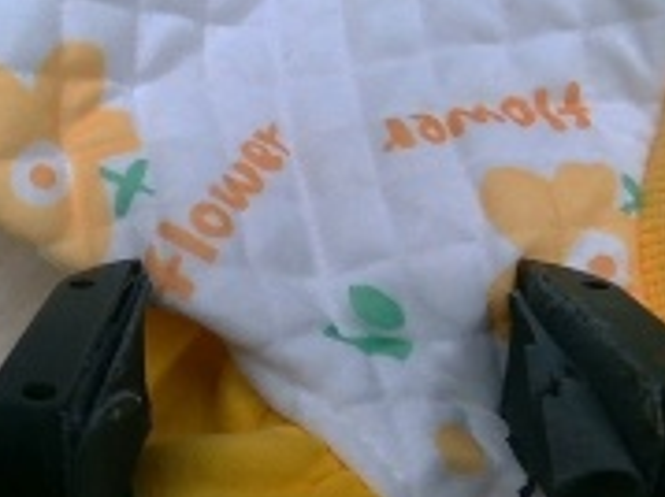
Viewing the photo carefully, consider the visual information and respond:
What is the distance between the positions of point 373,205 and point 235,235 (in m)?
0.02

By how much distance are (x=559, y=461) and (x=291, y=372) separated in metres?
0.03

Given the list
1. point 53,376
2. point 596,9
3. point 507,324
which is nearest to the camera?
point 53,376

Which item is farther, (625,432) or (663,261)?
(663,261)

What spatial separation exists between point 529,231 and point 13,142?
63 mm

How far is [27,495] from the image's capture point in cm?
6.6

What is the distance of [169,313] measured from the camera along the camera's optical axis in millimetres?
96

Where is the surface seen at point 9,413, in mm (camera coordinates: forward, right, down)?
(65, -27, 14)

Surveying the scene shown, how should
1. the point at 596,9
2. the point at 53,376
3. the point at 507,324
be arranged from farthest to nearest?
the point at 596,9
the point at 507,324
the point at 53,376

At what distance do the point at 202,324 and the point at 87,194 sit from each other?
0.02 meters

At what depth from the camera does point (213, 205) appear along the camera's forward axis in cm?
9.6

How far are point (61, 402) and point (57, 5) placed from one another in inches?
2.15

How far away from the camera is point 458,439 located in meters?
0.09

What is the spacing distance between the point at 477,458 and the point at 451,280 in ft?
0.07

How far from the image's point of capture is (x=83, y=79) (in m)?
0.10

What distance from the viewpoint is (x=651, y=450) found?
70 mm

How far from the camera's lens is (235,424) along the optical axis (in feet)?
0.31

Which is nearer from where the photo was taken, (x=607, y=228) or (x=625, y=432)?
(x=625, y=432)

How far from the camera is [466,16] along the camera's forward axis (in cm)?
10.4

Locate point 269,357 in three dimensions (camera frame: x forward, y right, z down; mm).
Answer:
(91, -7, 12)

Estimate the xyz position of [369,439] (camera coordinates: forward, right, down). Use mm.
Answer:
(88, 4, 21)

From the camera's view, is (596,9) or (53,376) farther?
(596,9)

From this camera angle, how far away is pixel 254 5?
0.350 ft
